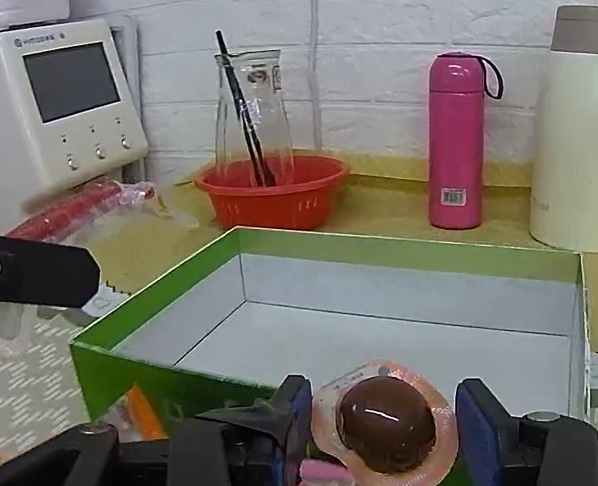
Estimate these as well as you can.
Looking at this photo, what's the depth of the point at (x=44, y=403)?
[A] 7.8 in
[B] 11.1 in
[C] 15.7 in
C
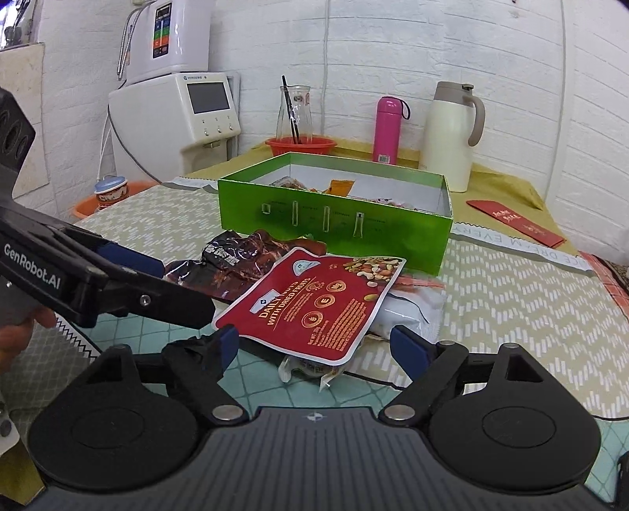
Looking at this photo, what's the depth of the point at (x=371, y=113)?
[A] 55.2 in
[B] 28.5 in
B
